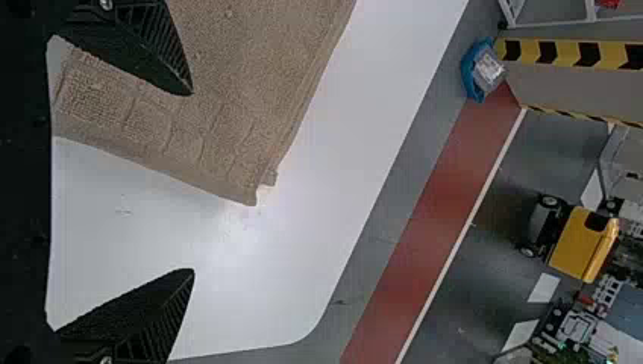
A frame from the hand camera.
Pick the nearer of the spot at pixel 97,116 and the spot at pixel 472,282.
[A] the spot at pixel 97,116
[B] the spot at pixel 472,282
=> [A]
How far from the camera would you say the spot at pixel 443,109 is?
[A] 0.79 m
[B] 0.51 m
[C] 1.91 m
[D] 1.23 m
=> [C]
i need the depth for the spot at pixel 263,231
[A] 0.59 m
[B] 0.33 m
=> [B]
